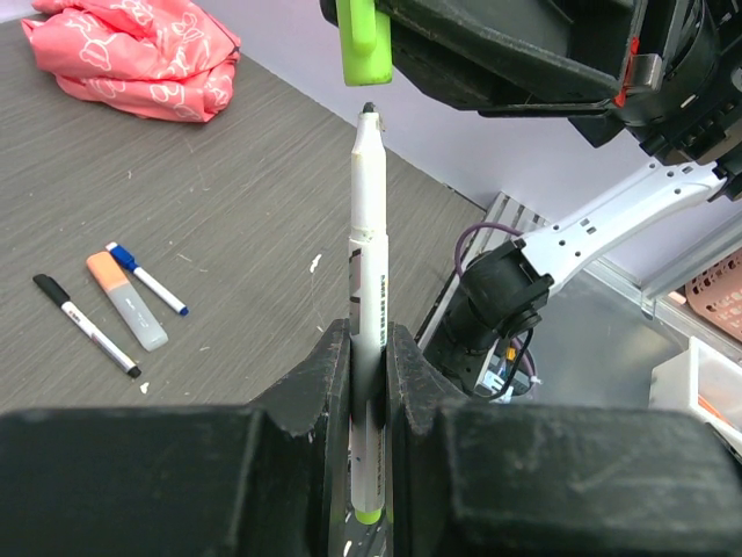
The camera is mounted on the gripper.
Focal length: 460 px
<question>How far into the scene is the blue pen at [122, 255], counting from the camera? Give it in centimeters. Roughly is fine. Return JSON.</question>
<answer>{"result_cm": 47}</answer>
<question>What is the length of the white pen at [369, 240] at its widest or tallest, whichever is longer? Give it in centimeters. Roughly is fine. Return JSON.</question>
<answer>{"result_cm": 12}</answer>
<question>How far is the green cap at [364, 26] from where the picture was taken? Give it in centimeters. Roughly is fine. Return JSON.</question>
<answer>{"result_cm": 9}</answer>
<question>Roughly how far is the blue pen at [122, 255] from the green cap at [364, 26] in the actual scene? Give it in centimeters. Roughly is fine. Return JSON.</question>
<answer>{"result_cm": 45}</answer>
